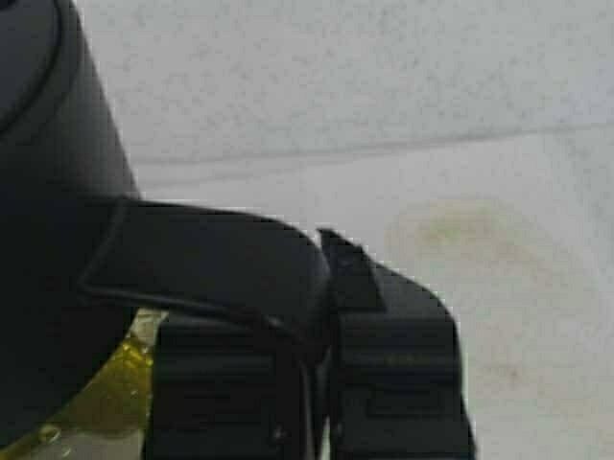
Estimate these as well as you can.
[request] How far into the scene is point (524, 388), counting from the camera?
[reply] 0.208 meters.
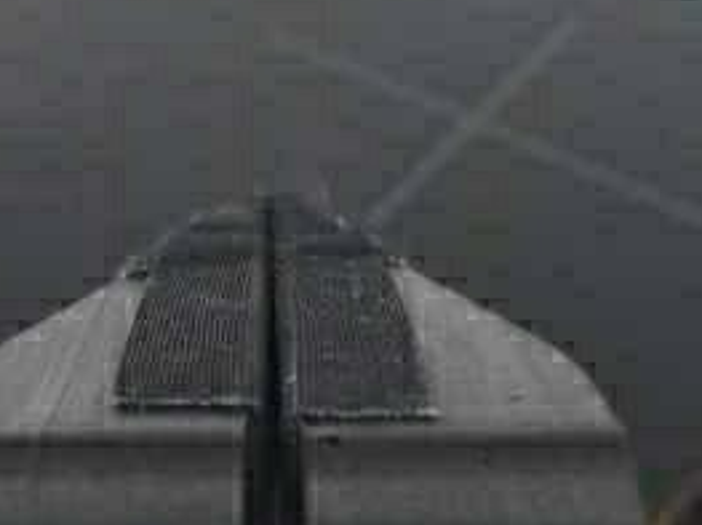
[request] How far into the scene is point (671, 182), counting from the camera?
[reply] 0.840 meters.
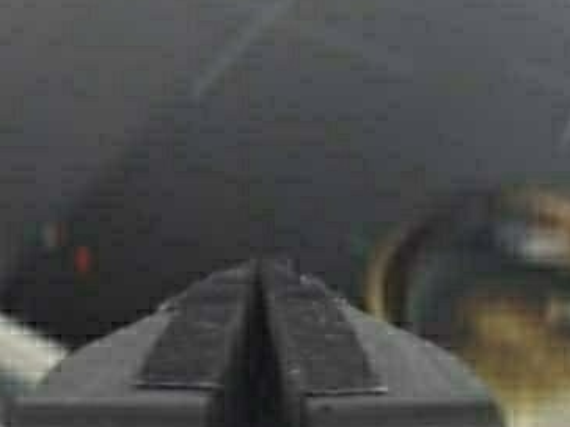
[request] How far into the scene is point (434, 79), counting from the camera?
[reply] 0.788 meters.
